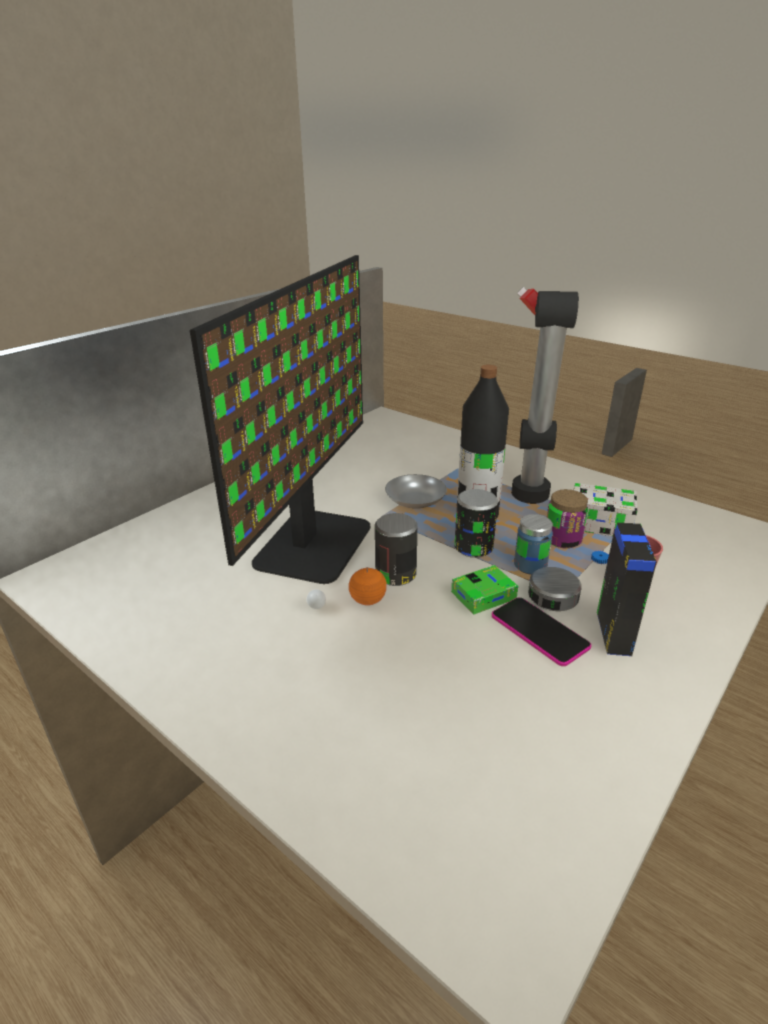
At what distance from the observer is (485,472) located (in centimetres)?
122.2

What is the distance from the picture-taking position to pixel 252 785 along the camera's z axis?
77.4 centimetres

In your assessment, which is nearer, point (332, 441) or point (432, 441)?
point (332, 441)

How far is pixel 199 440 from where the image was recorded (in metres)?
1.379

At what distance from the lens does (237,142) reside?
5.059m

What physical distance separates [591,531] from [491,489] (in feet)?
0.701

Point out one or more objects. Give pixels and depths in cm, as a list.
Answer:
- jar [533, 543]: 109.4 cm
- monitor [284, 419]: 100.7 cm

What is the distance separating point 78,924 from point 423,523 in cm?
122.3

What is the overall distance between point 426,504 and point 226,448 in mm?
542

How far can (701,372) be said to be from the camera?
15.525 ft

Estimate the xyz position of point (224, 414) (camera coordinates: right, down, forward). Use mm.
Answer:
(-211, -129, 836)

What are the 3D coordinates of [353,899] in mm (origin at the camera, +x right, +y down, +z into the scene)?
(-32, 403, 658)

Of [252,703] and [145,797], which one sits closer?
[252,703]

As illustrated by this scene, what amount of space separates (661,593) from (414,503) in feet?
1.607

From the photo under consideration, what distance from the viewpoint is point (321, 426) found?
115.4 centimetres

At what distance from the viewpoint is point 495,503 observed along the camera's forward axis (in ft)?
3.731

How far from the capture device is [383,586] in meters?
1.046

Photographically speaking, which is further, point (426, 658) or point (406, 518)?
point (406, 518)
